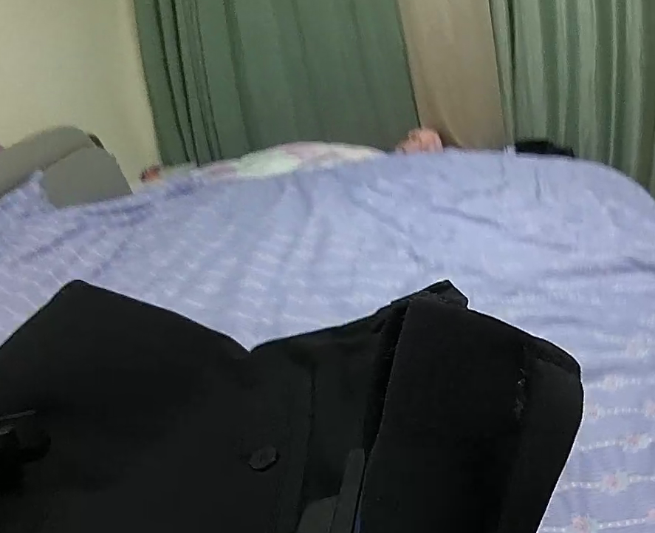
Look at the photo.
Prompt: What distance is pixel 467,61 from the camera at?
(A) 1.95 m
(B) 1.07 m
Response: (A)

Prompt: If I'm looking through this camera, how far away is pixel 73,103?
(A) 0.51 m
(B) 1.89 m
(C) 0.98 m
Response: (B)

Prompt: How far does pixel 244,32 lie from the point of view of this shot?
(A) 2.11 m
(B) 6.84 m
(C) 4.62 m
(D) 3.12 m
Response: (A)

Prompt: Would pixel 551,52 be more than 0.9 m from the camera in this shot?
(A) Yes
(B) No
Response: (A)

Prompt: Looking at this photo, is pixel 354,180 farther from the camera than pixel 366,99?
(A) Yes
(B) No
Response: (B)

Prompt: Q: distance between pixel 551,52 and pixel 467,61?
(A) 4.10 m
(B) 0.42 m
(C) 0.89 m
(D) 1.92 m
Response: (B)

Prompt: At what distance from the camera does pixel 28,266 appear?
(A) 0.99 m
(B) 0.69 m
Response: (A)

